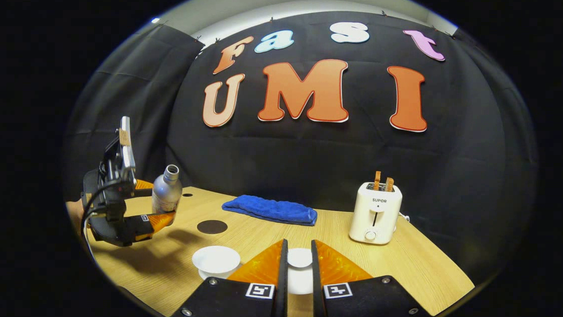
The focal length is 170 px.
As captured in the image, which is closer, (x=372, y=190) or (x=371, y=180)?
(x=372, y=190)

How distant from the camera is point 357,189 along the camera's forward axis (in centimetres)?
53.4

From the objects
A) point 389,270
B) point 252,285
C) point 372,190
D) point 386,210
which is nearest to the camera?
point 252,285

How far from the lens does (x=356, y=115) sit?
1.625ft

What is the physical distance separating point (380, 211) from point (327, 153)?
0.319m

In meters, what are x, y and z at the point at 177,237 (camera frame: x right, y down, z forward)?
(-0.295, 0.233, 0.319)

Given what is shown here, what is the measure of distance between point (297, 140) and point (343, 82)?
0.312 metres

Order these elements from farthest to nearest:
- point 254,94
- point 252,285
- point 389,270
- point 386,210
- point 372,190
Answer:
point 254,94
point 372,190
point 386,210
point 389,270
point 252,285

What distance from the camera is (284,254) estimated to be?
0.110 meters

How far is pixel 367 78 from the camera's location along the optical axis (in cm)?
45.4

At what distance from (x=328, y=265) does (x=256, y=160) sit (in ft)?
2.077

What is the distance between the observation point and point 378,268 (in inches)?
8.13

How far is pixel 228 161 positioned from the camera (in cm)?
76.6

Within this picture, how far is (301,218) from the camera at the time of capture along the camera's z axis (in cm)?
48.2

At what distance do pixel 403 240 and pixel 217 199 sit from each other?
0.780 meters

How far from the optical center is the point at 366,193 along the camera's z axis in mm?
332

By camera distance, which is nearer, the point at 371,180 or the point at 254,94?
the point at 371,180

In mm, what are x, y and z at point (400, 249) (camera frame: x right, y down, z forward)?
(292, 254, 253)

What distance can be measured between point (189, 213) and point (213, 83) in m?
0.813

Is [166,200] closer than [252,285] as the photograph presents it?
No

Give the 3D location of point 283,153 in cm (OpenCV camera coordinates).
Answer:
(0.7, -2.2, 64.5)

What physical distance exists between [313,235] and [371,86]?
59.2 centimetres

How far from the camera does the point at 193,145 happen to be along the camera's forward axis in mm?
887
